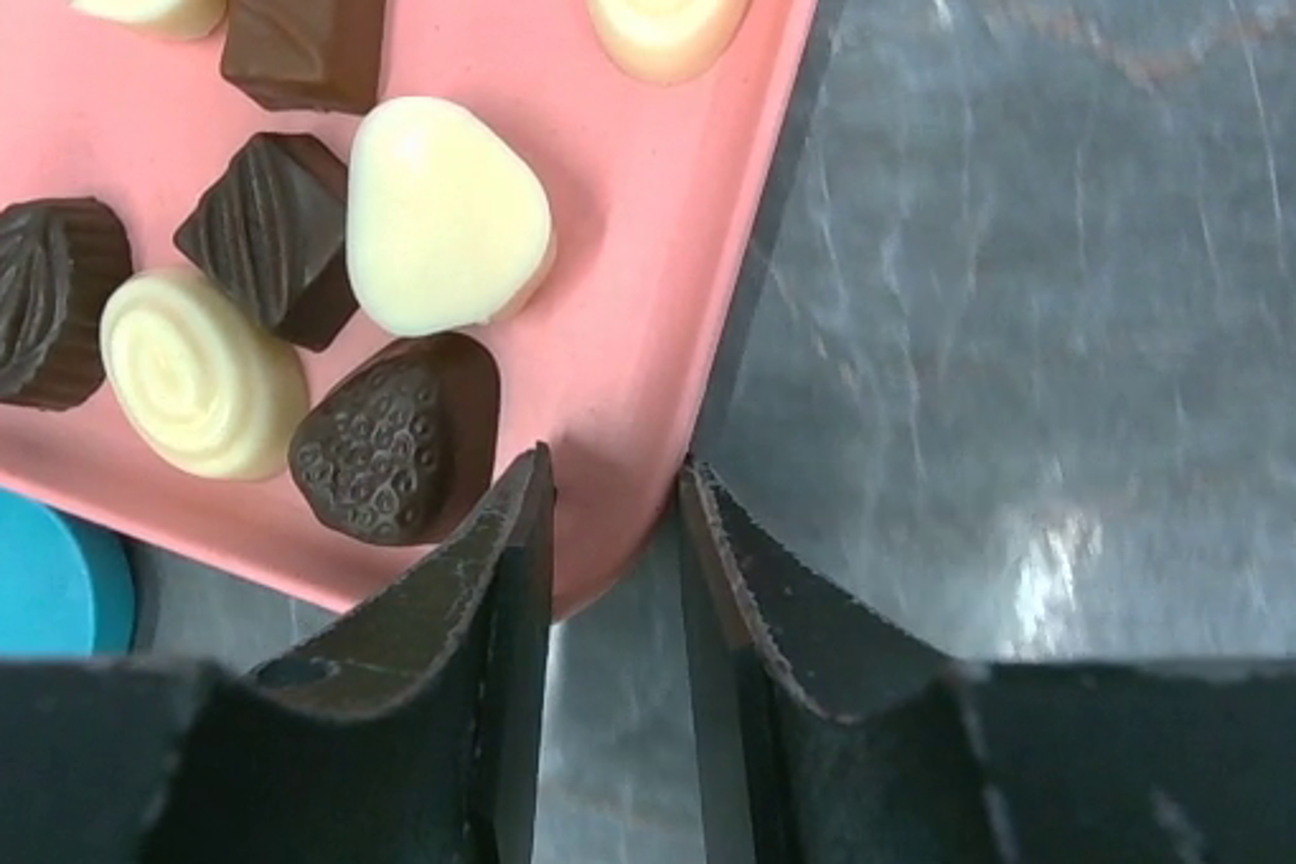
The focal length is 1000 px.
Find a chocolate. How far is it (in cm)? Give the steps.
Pixel: (395, 448)
Edges: (327, 524), (491, 361)
Size in pixels = √((491 - 327)² + (524 - 361)²) = 231 px
True size ≈ 3.4 cm
Depth = focal length × true size / size in pixels = 1000 × 3.4 / 231 = 14.7 cm
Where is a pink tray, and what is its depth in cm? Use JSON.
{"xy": [80, 105], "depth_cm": 17.4}
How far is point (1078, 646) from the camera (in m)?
0.141
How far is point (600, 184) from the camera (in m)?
0.155
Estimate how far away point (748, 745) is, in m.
0.076
